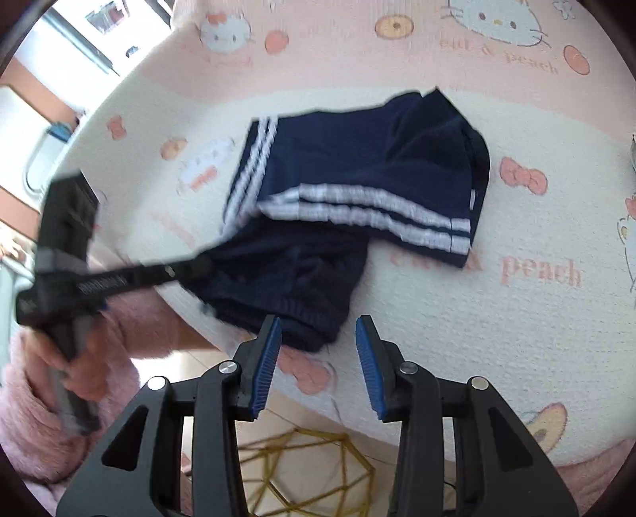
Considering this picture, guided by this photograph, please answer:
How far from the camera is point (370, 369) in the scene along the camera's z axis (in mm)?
89

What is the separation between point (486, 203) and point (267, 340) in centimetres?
21.7

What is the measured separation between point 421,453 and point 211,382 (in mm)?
69

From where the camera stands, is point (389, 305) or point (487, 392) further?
point (389, 305)

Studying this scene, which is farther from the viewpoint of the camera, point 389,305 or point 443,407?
point 389,305

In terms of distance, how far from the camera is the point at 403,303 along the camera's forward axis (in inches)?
7.47

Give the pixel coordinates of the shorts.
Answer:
(357, 191)

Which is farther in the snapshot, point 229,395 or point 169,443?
point 229,395

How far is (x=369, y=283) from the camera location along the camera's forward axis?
8.18 inches

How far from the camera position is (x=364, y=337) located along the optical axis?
4.09 inches

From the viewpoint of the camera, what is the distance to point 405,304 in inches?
7.43

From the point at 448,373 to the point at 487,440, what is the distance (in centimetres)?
12.5

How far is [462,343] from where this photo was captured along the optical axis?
0.157m

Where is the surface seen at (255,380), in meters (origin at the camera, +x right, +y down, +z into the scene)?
(-0.021, 0.040, 0.077)

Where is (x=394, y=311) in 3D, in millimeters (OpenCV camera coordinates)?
(62, 38, 191)

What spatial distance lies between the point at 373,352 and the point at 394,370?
0.014 metres

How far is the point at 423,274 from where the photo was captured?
19.1 cm

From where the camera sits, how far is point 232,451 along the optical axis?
0.047m
